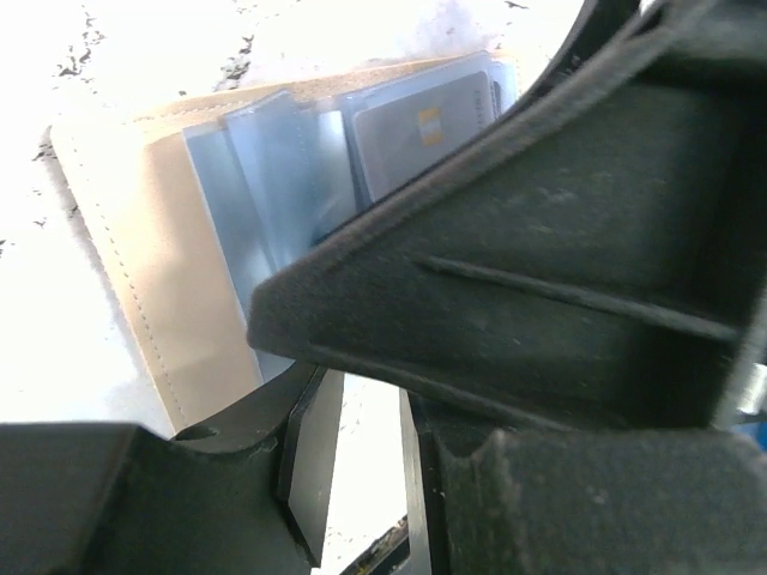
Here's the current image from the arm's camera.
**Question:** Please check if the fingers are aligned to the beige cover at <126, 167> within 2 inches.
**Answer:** nope

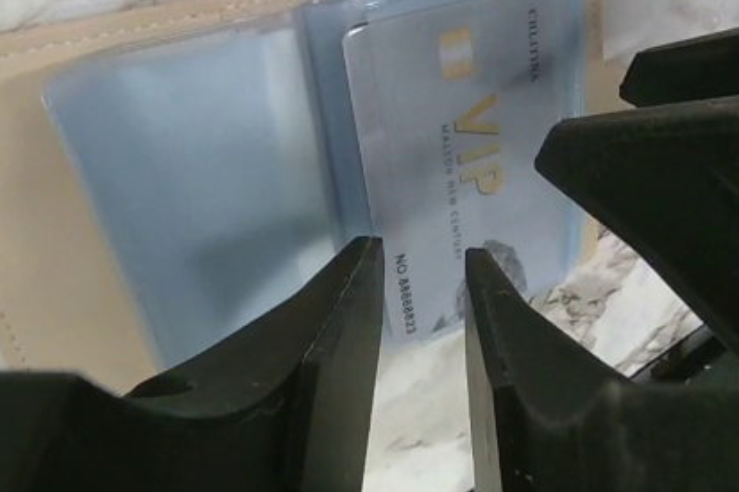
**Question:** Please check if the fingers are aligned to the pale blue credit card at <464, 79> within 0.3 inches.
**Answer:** nope

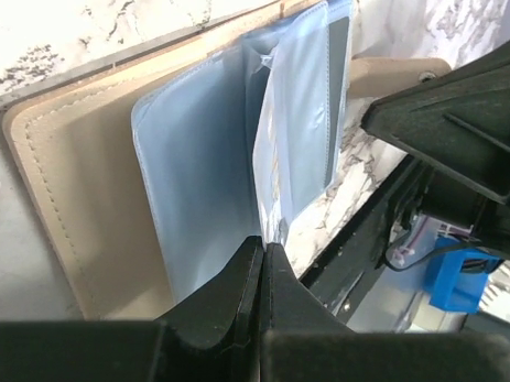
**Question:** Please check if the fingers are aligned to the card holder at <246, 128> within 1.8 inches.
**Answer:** yep

